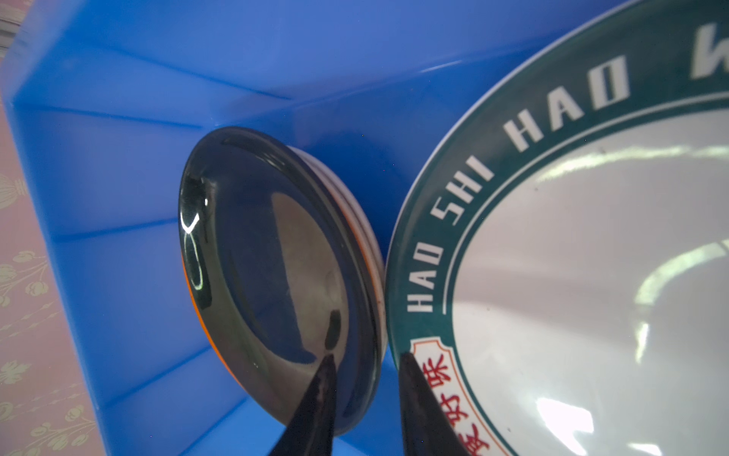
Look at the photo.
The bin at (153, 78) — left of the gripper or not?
Yes.
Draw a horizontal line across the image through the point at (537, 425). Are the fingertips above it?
Yes.
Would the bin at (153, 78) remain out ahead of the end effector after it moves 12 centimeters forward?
No.
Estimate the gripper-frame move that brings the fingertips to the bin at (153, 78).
Left by 8.3 centimeters, up by 9.0 centimeters, forward by 5.4 centimeters.
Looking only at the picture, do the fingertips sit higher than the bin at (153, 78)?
No.
